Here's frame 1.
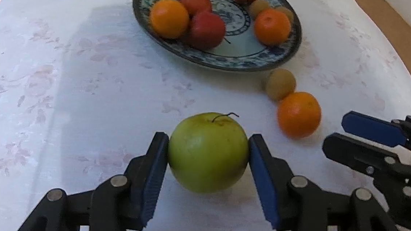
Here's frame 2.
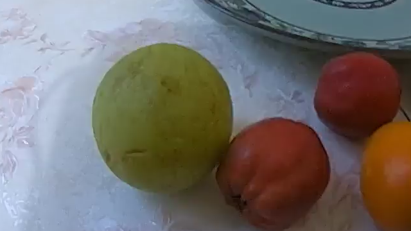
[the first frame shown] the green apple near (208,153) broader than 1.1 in yes
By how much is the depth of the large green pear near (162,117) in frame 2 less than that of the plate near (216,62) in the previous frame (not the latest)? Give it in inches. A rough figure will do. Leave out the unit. 3
